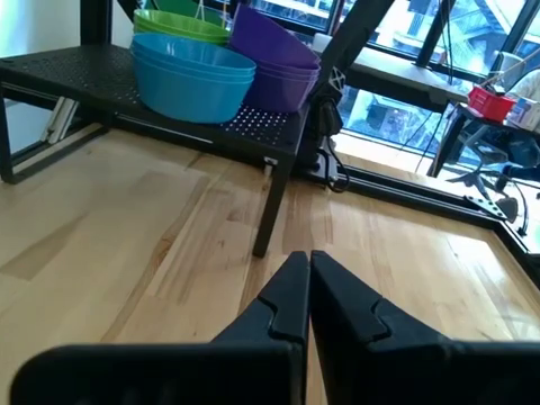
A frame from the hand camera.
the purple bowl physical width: 41 millimetres
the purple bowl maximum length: 99 millimetres
